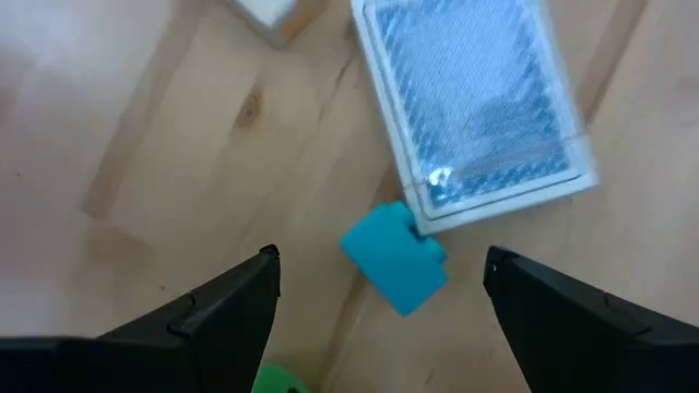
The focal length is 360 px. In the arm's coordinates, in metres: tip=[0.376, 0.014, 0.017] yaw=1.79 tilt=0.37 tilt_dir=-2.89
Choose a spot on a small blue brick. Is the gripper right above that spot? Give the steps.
Small blue brick: pixel (399, 258)
Spot straight below the gripper: (385, 261)
Offset right in the image ≈ 0.004 m
Offset up in the image ≈ 0.001 m
Image right, in the arm's axes = (cos(yaw), sin(yaw)) = (cos(1.79), sin(1.79)) = (-0.217, 0.976)
Image up, in the arm's axes = (-sin(yaw), cos(yaw)) = (-0.976, -0.217)
Move = offset right × image right + offset up × image up = 0.004 × (-0.217, 0.976) + 0.001 × (-0.976, -0.217) = (-0.002, 0.004) m
Goal = tip + move = (0.376, 0.014) + (-0.002, 0.004) = (0.374, 0.018) m
Length of the move = √((-0.002)² + 0.004²) = 0.004 m
Lined up (within 0.02 m)? 0.004 < 0.02, so yes
